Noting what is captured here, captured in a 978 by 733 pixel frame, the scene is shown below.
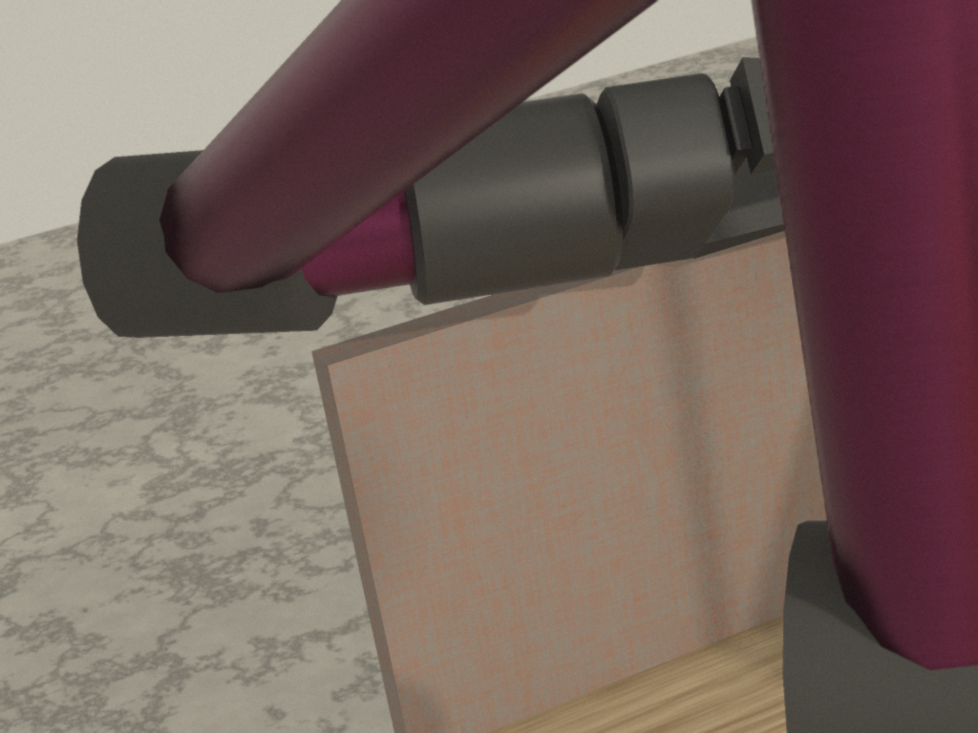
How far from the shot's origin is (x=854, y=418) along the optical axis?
37.8 cm

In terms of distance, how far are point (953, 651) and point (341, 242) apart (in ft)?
0.992

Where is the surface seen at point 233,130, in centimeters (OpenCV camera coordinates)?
(-7.9, -7.3, 55.5)

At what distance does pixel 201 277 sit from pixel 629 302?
0.203 meters

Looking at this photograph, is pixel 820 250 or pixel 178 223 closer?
pixel 820 250

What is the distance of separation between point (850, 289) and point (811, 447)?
46.0cm

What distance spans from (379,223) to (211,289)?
0.064 metres

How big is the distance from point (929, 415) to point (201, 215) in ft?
0.957

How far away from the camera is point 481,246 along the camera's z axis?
2.099 feet

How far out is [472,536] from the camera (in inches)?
29.52

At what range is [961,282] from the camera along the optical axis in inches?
13.82

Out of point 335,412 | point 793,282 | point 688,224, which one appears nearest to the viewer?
point 793,282

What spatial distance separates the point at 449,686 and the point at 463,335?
157 mm

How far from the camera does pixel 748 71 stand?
621 mm

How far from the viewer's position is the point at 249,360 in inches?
140.37

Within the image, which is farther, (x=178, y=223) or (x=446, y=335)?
(x=446, y=335)

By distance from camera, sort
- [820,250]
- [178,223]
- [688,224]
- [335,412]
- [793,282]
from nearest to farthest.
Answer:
1. [820,250]
2. [793,282]
3. [178,223]
4. [688,224]
5. [335,412]

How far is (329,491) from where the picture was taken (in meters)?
2.952

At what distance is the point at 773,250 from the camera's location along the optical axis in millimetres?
770

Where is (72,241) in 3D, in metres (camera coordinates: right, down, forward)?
(-1.060, -0.317, 4.540)

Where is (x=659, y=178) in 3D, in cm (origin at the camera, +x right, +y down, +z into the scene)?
(6.0, -6.6, 62.8)

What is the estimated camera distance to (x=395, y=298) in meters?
3.761
